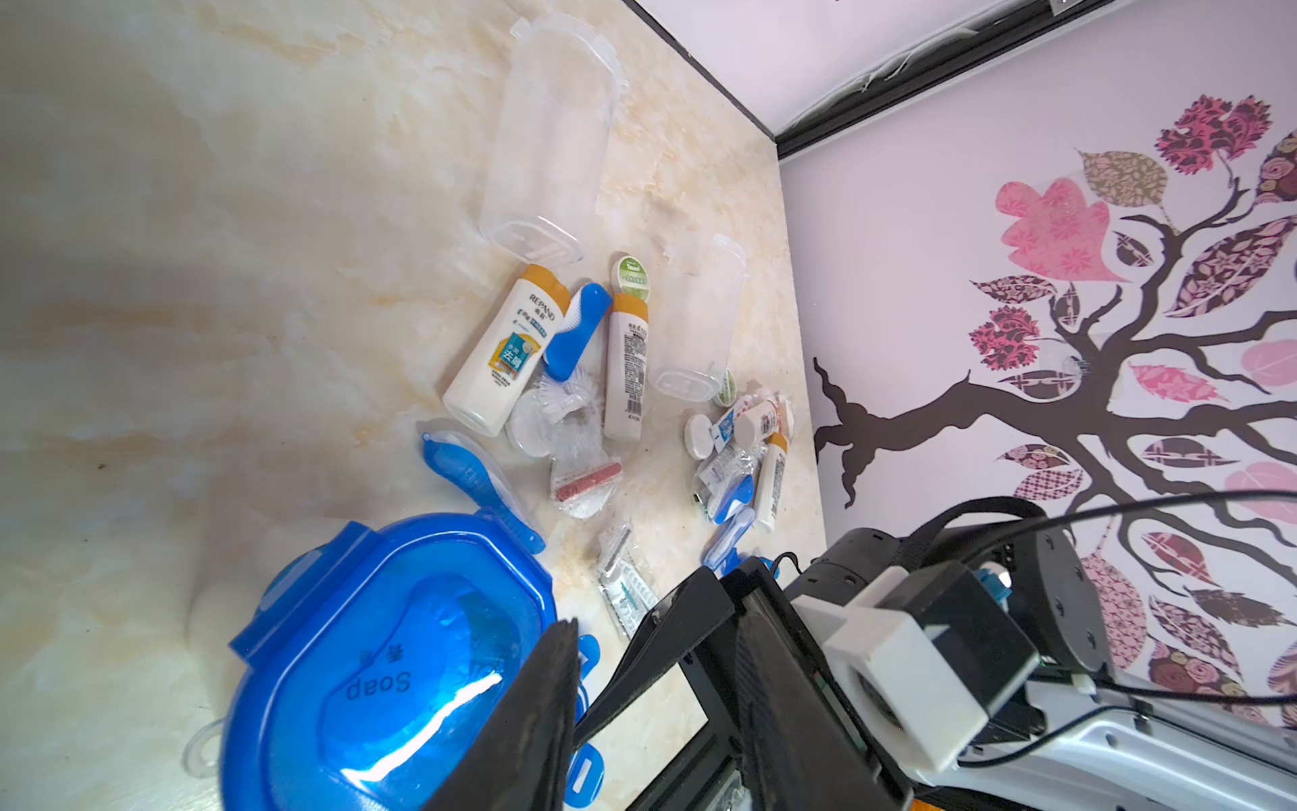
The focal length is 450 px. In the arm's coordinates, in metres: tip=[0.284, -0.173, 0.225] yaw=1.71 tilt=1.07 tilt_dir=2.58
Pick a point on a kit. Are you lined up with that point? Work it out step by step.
Kit: pixel (379, 684)
Spot straight below the gripper: (473, 605)
Error right in the image ≈ -0.024 m
Error up in the image ≈ -0.016 m
Image right, in the arm's axes = (cos(yaw), sin(yaw)) = (cos(1.71), sin(1.71)) = (-0.139, 0.990)
Image up, in the arm's axes = (-sin(yaw), cos(yaw)) = (-0.990, -0.139)
Move = error right × image right + error up × image up = -0.024 × (-0.139, 0.990) + (-0.016) × (-0.990, -0.139) = (0.019, -0.022) m
Target = tip + move = (0.284, -0.173) + (0.019, -0.022) = (0.303, -0.195) m
Distance to move = √(0.019² + (-0.022)²) = 0.029 m
Lined up (within 0.02 m)? 0.029 ≥ 0.02, so no
